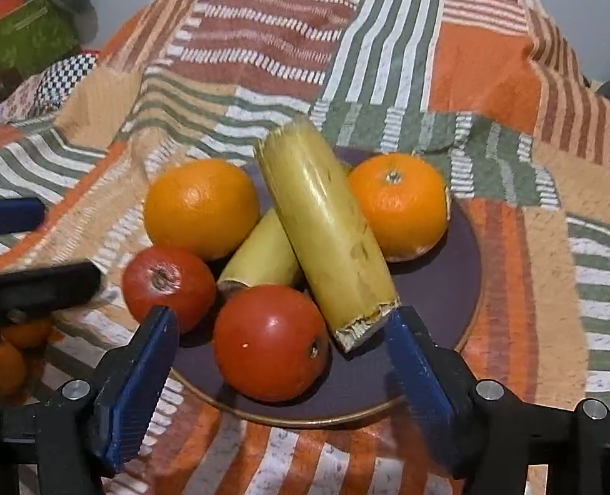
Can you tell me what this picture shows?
A gripper's blue-padded fingers reach toward a dark plate holding two orange fruits, two round red ones and two yellowish-green stalk pieces, set on a colourful striped cloth.
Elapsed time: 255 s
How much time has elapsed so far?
The elapsed time is 255 seconds.
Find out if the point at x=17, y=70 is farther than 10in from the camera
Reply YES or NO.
YES
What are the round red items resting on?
A dark plate.
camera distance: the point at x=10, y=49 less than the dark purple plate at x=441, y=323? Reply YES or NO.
NO
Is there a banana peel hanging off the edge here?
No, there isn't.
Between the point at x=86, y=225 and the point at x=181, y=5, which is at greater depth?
point at x=181, y=5
